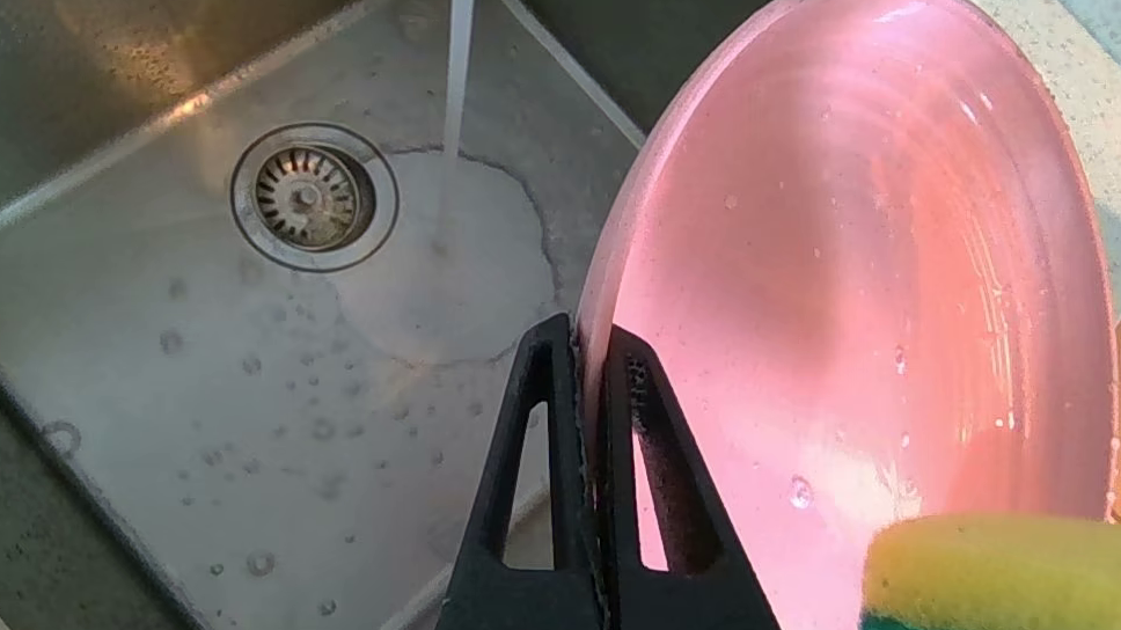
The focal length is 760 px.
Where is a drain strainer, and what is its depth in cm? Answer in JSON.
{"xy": [313, 191], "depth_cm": 55.2}
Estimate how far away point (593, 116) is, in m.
0.61
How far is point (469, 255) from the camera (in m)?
0.56
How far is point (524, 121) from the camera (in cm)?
59.8
